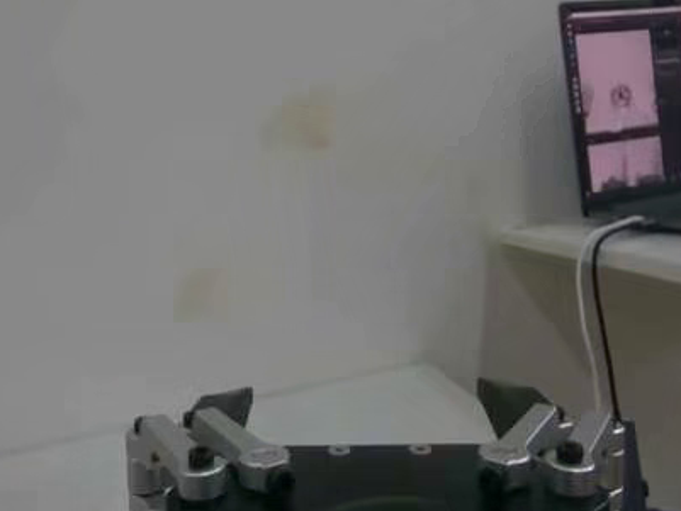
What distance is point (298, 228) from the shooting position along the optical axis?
2.273 ft

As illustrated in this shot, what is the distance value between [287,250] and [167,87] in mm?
233

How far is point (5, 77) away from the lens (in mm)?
592

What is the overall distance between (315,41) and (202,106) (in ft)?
0.509

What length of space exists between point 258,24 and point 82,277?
355 mm

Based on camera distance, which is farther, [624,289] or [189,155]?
[624,289]

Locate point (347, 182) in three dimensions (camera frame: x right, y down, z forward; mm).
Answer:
(8, -91, 703)

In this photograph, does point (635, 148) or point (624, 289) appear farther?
point (624, 289)

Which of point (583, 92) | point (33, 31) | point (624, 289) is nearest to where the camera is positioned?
point (33, 31)

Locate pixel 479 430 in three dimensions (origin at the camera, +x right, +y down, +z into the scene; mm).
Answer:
(141, 177, 563)

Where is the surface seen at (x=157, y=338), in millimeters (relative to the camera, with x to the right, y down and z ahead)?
(-218, 99, 661)

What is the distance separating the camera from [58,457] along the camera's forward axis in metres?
0.599

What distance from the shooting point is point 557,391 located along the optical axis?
81.7 cm

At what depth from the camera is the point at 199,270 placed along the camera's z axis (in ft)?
2.186

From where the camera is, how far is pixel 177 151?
64.6 cm

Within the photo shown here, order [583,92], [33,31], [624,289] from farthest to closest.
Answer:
[624,289], [583,92], [33,31]

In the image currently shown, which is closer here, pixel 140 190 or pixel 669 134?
pixel 140 190

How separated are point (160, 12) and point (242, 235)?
26.4 cm

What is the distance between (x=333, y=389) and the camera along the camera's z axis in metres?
0.694

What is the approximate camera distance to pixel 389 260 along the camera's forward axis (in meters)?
0.729

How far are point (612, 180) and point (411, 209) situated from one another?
0.248 meters

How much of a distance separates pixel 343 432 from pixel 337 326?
16.2 cm

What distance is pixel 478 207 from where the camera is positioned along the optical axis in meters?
0.755
